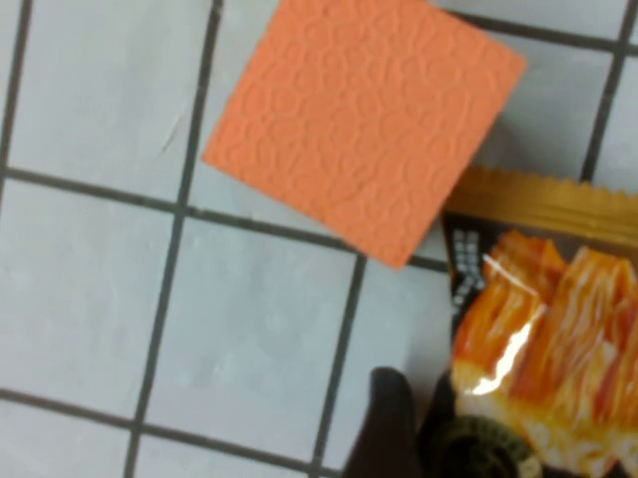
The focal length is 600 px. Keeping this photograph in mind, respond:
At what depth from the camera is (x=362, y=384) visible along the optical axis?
5.25 inches

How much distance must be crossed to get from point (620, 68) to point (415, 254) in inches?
2.19

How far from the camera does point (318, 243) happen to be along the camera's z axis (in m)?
0.131

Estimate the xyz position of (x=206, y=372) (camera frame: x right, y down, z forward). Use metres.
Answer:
(-0.025, 0.027, 0.135)

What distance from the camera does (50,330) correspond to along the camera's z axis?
137 mm

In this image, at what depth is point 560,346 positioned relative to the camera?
98 millimetres

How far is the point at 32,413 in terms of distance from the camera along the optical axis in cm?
13.9

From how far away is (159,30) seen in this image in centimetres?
12.9

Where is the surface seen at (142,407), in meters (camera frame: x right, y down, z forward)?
(-0.039, 0.035, 0.137)

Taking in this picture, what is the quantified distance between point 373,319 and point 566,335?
0.044 metres

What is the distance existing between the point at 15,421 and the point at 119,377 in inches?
1.04

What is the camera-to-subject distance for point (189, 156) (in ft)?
0.430

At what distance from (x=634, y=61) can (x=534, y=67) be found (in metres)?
0.020

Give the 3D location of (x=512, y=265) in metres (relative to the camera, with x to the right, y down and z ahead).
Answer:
(0.033, 0.002, 0.101)

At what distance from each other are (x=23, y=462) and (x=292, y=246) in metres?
0.080

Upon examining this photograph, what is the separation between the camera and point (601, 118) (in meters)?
0.125

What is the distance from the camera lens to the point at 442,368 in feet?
0.433
